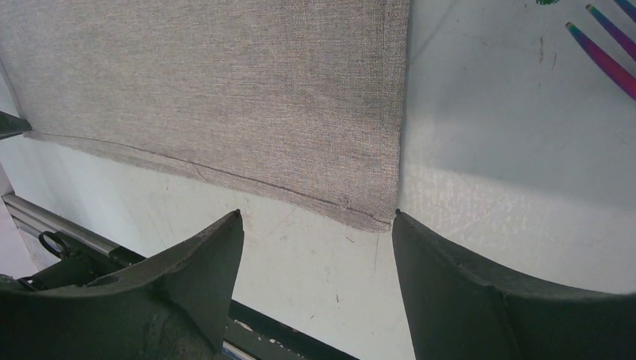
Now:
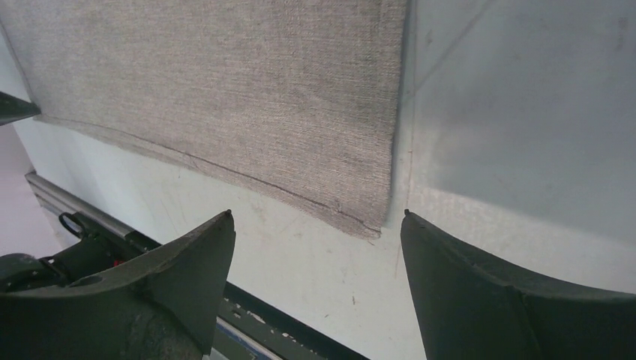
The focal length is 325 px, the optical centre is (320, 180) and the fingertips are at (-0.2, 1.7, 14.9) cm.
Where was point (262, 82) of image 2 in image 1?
[270, 85]
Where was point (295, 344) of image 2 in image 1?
[282, 350]
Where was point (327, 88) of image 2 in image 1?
[334, 86]
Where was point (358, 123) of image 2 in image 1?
[365, 118]
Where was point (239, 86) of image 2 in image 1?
[245, 90]
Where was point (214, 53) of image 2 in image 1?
[220, 60]
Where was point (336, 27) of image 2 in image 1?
[342, 28]
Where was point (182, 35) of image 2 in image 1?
[187, 44]
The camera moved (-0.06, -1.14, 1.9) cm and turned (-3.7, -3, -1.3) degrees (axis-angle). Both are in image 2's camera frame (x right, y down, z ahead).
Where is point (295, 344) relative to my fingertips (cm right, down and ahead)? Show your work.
In image 1: (282, 350)
Lens distortion: small
Corrected for the turn = (282, 350) rotated by (3.7, 3, 1.3) degrees = (297, 323)
Shift in y = 323 − 344 = -21 px
Pixels from centre = 323 − 180 = 143 px
Depth = (focal length × move down − pixels from centre × move ahead) ÷ shift = (325 × (-1.14) − 143 × 1.9) ÷ (-21) = (-370.5 − 271.7) ÷ (-21) = -642.2 ÷ (-21) = 30.6 cm
Right of the camera ≈ -2.4 cm
Down from the camera ≈ 15.6 cm
From the fingertips = (right, down, depth) − fingertips = (-2.4, 15.6, 30.6) − (-0.2, 1.7, 14.9) = (-2.2, 13.9, 15.7) cm
Would closing now pinch that exact spot? no
